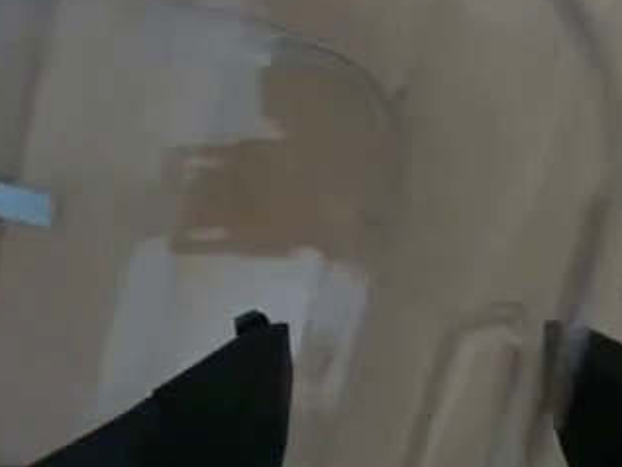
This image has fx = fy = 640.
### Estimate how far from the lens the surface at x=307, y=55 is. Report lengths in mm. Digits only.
182

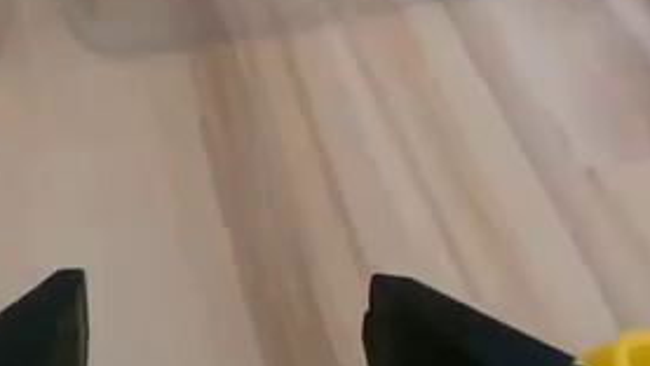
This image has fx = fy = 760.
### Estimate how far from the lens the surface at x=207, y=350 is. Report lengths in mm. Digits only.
280

